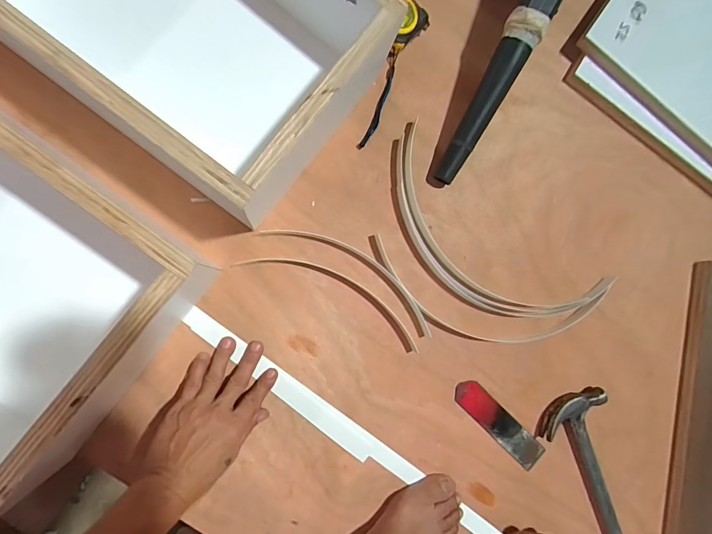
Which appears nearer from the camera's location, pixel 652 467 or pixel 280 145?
pixel 280 145

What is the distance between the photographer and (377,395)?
0.504m

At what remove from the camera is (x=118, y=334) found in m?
0.325

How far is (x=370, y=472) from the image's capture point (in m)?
0.490

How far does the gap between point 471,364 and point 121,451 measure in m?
0.434

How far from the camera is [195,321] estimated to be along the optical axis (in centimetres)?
46.7

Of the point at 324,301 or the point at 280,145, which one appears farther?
the point at 324,301

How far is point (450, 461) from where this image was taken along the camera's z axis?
1.677ft

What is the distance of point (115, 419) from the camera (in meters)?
0.447

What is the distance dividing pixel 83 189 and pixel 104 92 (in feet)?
0.283

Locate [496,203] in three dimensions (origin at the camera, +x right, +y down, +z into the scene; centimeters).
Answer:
(19.5, -8.8, 54.0)

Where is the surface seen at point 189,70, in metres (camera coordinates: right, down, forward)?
(-0.205, -0.242, 0.482)

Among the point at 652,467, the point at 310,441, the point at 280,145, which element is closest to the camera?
the point at 280,145

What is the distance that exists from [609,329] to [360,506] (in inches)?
16.26

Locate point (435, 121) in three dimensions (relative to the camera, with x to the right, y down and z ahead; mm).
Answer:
(107, -196, 528)

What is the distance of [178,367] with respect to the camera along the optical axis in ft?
1.522

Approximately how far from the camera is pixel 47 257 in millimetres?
429

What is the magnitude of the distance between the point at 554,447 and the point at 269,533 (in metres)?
0.386

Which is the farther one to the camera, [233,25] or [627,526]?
[627,526]

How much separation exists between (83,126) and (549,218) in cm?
61.2

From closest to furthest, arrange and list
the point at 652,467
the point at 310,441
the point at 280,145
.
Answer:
the point at 280,145 → the point at 310,441 → the point at 652,467

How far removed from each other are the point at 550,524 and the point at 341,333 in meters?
0.389

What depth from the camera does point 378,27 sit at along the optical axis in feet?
1.236
